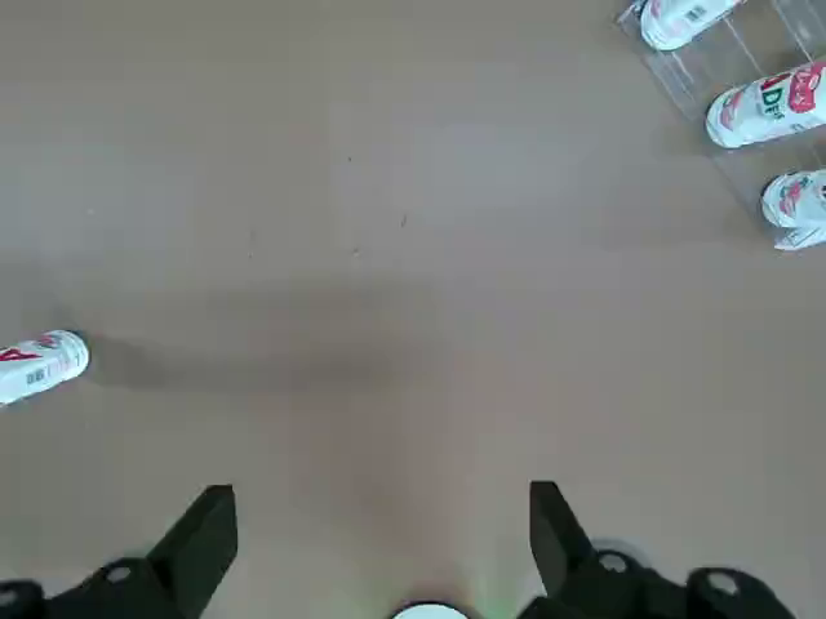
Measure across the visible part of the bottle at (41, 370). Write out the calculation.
Physical size ≈ 6.0 cm
Endpoints: (30, 341), (48, 388)
Size in the image = √((48 - 30)² + (388 - 341)²) = 50 px
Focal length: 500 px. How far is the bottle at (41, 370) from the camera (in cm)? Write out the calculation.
Depth = focal length × physical size / size in the image = 500 × 6.0 / 50 = 60.0 cm
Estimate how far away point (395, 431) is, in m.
0.676
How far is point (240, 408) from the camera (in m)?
0.674
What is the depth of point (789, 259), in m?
0.621
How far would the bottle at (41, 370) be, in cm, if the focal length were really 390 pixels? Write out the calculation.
Depth = focal length × physical size / size in the image = 390 × 6.0 / 50 = 46.8 cm
